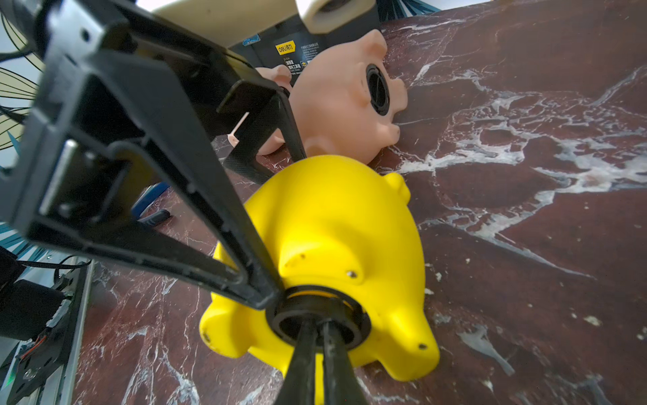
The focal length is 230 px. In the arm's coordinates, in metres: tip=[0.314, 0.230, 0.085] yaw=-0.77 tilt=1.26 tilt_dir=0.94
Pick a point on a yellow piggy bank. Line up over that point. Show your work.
Yellow piggy bank: at (333, 228)
Where the gripper would land: (319, 329)
Error right in the image ≈ 0.020 m
Error up in the image ≈ 0.018 m
Image right, in the arm's axes = (cos(yaw), sin(yaw)) = (cos(-0.77), sin(-0.77)) = (0.718, -0.696)
Image up, in the arm's axes = (-sin(yaw), cos(yaw)) = (0.696, 0.718)
Move = error right · image right + error up · image up = 0.020 · (0.718, -0.696) + 0.018 · (0.696, 0.718) = (0.027, -0.001) m
Target = tip + move = (0.314, 0.230) + (0.027, -0.001) = (0.341, 0.229) m
Distance to move = √(0.027² + (-0.001)²) = 0.027 m
Already lined up (within 0.02 m)? 0.027 ≥ 0.02, so no
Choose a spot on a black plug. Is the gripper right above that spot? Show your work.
Black plug: at (353, 312)
Where the gripper would land: (319, 329)
Error right in the image ≈ 0.016 m
Error up in the image ≈ 0.003 m
Image right, in the arm's axes = (cos(yaw), sin(yaw)) = (cos(-0.77), sin(-0.77)) = (0.718, -0.696)
Image up, in the arm's axes = (-sin(yaw), cos(yaw)) = (0.696, 0.718)
Move = error right · image right + error up · image up = 0.016 · (0.718, -0.696) + 0.003 · (0.696, 0.718) = (0.014, -0.009) m
Target = tip + move = (0.314, 0.230) + (0.014, -0.009) = (0.328, 0.221) m
Distance to move = √(0.014² + (-0.009)²) = 0.017 m
Lined up (within 0.02 m)? 0.017 < 0.02, so yes
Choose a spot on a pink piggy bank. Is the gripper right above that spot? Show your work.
Pink piggy bank: at (336, 105)
Where the gripper would land: (319, 329)
Error right in the image ≈ 0.019 m
Error up in the image ≈ 0.150 m
Image right, in the arm's axes = (cos(yaw), sin(yaw)) = (cos(-0.77), sin(-0.77)) = (0.718, -0.696)
Image up, in the arm's axes = (-sin(yaw), cos(yaw)) = (0.696, 0.718)
Move = error right · image right + error up · image up = 0.019 · (0.718, -0.696) + 0.150 · (0.696, 0.718) = (0.118, 0.094) m
Target = tip + move = (0.314, 0.230) + (0.118, 0.094) = (0.432, 0.324) m
Distance to move = √(0.118² + 0.094²) = 0.151 m
Lined up (within 0.02 m)? 0.151 ≥ 0.02, so no
